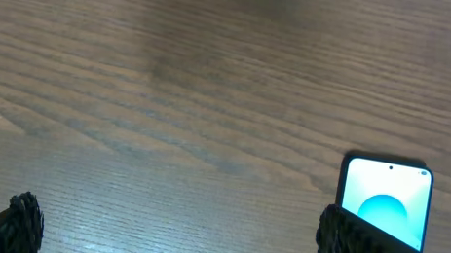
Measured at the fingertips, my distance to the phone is 24 cm.
